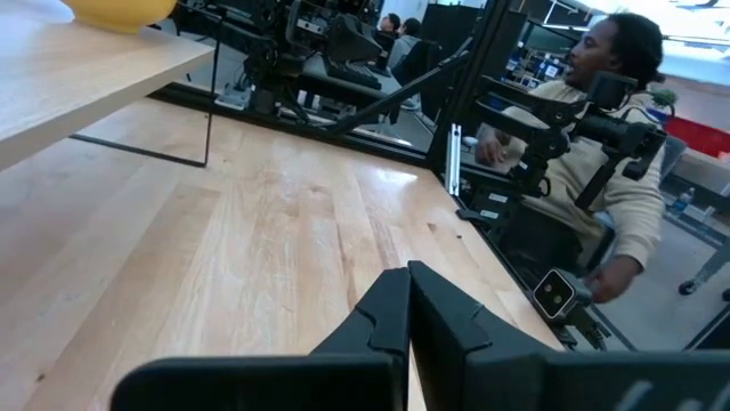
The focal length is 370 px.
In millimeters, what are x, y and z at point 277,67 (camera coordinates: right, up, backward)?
(-159, 249, -647)

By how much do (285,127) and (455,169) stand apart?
327mm

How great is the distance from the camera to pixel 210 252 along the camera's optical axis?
0.33 meters

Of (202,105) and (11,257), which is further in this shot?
(202,105)

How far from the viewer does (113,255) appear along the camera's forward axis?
0.29 m

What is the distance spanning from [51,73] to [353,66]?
905mm

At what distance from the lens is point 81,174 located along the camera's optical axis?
0.38 metres

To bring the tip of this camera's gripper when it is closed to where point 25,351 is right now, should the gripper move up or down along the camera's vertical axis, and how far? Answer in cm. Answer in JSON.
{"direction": "down", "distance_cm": 6.1}

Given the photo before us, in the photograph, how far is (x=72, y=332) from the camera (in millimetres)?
226

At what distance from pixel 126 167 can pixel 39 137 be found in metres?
0.30

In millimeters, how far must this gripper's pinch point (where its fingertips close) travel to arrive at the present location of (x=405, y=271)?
12

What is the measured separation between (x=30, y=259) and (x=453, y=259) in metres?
0.40

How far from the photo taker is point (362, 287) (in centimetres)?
35.8

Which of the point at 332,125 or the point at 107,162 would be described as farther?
the point at 332,125

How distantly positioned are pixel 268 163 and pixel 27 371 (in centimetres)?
38.1

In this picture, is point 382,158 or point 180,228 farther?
point 382,158

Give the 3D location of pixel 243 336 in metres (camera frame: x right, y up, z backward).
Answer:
(-0.089, -0.091, -0.264)

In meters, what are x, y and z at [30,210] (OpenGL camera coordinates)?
(-0.284, -0.001, -0.306)

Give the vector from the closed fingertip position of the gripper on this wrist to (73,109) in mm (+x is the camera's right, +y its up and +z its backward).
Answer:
(-141, 64, -53)

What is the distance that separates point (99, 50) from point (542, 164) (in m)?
0.78

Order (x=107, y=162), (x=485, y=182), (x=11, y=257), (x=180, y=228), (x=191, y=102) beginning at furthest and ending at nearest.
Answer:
(x=485, y=182), (x=191, y=102), (x=107, y=162), (x=180, y=228), (x=11, y=257)

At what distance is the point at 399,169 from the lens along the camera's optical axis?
0.72 metres

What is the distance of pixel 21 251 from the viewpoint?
0.875 feet

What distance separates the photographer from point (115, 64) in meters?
0.24

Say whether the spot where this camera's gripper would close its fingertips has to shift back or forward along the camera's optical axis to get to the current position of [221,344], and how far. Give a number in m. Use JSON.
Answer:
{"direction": "forward", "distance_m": 0.142}

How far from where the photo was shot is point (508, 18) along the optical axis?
2.159 ft

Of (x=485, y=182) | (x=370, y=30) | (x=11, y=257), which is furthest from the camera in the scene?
(x=485, y=182)
